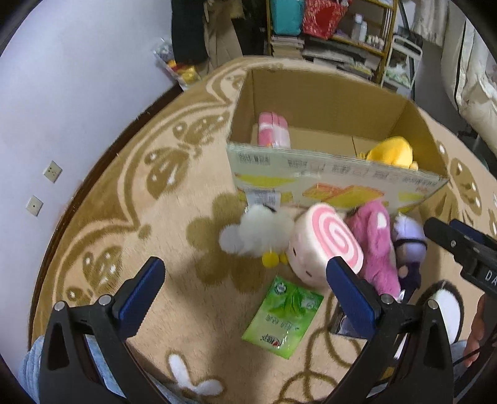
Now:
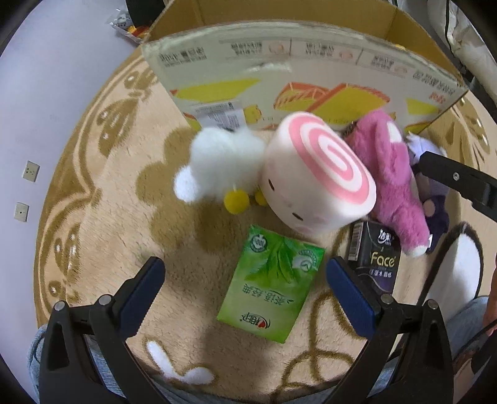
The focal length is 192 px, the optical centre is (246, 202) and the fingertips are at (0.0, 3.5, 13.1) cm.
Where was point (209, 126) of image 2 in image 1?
[257, 204]
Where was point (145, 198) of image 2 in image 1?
[194, 244]
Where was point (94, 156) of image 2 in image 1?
[141, 192]
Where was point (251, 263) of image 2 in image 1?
[274, 301]
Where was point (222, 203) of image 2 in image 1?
[258, 259]
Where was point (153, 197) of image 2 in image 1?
[202, 244]
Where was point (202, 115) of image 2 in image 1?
[250, 191]
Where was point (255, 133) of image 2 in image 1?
[287, 212]
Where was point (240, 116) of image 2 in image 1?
[277, 197]
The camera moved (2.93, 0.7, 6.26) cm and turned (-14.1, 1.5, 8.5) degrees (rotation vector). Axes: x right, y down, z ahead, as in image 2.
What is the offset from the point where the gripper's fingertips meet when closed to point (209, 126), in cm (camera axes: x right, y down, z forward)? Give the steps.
Same point in image 1: (257, 204)
Lens distortion: too large to triangulate
Depth ≈ 15.6 cm
Right of the camera ≈ -3.2 cm
Down from the camera ≈ -6.6 cm
Offset = (right, down, depth) − fingertips = (-3.2, -6.6, 15.6) − (0.0, 3.5, 13.1) = (-3.2, -10.1, 2.5) cm
Would closing now pinch that exact spot? no
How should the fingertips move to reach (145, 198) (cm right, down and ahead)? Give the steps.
Same point in image 1: (194, 244)
Lens distortion: too large to triangulate
Depth ≈ 16.0 cm
Right of the camera ≈ -9.3 cm
Down from the camera ≈ -0.4 cm
Offset = (right, down, depth) − fingertips = (-9.3, -0.4, 16.0) − (0.0, 3.5, 13.1) = (-9.3, -3.9, 2.9) cm
Would closing now pinch that exact spot? no
